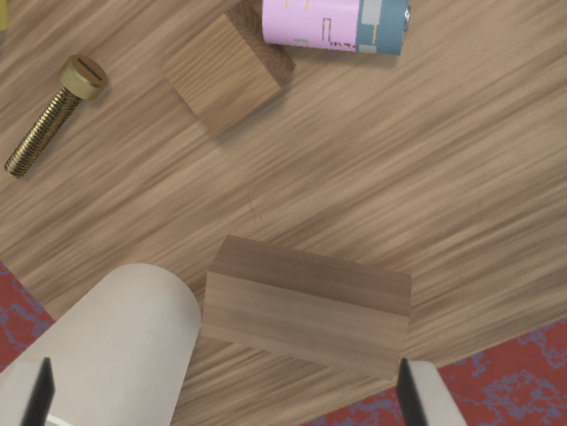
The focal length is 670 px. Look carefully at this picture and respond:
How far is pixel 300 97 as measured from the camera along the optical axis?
275mm

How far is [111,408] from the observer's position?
0.238 metres

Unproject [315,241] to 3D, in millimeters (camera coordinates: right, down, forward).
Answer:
(15, 13, 304)

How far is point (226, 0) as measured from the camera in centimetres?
26.3

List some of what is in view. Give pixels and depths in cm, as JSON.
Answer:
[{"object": "battery", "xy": [338, 24], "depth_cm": 23.4}, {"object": "bolt", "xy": [76, 88], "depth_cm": 27.1}, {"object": "block", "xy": [228, 69], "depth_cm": 24.1}, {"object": "cup", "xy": [112, 353], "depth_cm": 26.0}]

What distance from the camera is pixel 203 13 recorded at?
0.267 meters

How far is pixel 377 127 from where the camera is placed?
0.275 metres

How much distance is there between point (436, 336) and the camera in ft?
1.033

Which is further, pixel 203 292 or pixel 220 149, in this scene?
pixel 203 292

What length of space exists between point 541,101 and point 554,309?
9.5 centimetres

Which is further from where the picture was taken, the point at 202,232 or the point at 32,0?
the point at 202,232

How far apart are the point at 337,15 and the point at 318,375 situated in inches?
7.20

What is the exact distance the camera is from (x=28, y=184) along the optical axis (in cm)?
32.0

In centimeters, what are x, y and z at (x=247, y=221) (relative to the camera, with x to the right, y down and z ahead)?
(-1.6, 0.4, 30.6)

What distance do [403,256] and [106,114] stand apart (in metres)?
0.146

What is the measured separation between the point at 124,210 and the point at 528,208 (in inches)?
7.07

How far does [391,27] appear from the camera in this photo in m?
0.231
